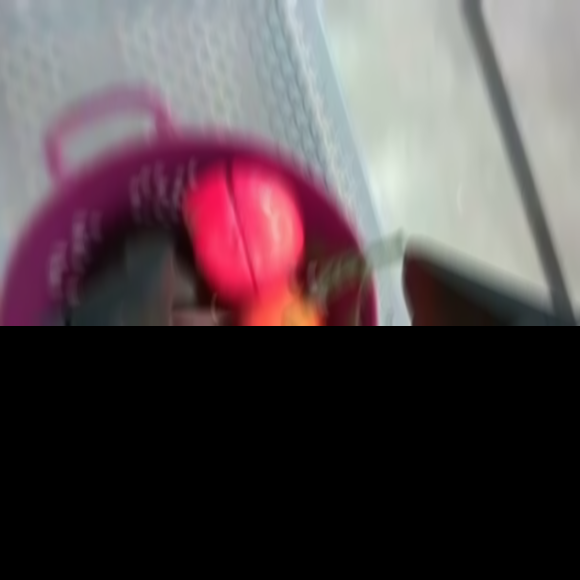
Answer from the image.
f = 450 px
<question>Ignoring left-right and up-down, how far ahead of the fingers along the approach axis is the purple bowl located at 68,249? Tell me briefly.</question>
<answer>2.6 in.</answer>
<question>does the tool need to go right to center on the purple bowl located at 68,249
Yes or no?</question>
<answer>no</answer>
